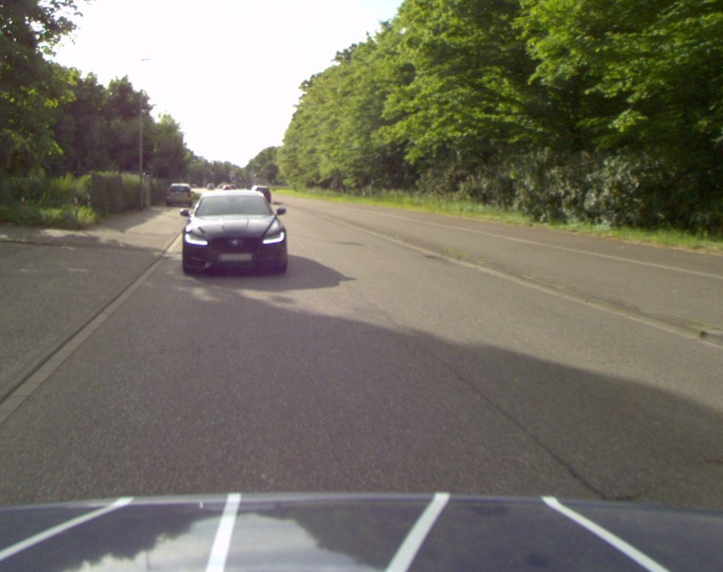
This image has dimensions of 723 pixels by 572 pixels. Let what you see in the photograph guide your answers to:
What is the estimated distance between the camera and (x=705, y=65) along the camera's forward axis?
13.2m

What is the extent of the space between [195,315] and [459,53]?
17861 mm

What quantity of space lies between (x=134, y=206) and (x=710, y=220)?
23.3 meters

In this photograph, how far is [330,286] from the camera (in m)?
11.5

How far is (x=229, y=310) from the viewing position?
9001 millimetres

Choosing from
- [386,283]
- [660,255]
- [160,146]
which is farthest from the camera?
[160,146]

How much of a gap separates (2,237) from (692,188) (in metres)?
17.7

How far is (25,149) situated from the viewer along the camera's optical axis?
2178 centimetres

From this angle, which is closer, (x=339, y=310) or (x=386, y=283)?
(x=339, y=310)

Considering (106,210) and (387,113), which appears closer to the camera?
(106,210)

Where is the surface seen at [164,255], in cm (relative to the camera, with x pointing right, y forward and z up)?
(-488, 1440, 68)

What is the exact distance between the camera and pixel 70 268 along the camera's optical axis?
37.4 ft

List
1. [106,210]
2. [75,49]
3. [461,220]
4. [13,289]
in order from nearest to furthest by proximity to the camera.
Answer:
[13,289] → [75,49] → [106,210] → [461,220]

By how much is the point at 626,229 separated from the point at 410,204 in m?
19.0

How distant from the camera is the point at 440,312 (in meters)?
9.75

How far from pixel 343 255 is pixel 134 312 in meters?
9.28

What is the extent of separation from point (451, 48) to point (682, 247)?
9.65 meters

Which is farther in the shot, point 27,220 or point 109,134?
point 109,134

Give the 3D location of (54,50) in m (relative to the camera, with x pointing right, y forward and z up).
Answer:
(-12.34, 21.67, 9.27)

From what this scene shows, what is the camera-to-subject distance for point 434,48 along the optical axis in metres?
21.0

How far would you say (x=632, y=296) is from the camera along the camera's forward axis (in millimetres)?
11226

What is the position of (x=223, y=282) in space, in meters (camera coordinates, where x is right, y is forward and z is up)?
(-2.45, 10.46, 0.03)

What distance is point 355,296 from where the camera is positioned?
1057 centimetres
